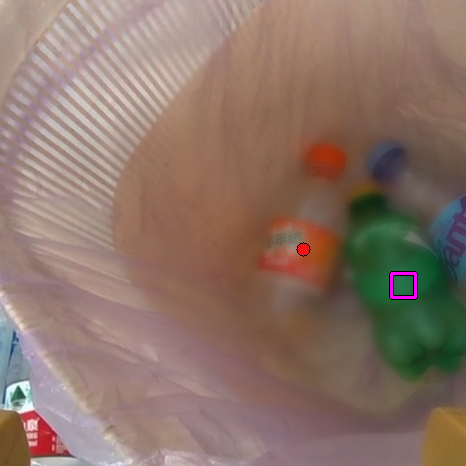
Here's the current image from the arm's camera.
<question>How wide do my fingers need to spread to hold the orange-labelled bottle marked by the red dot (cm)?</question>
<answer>5.7</answer>
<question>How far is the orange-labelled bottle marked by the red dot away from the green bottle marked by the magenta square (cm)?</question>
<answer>7.4</answer>
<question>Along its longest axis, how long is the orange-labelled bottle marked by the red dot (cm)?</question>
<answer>15.1</answer>
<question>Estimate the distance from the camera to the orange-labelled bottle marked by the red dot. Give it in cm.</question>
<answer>36.2</answer>
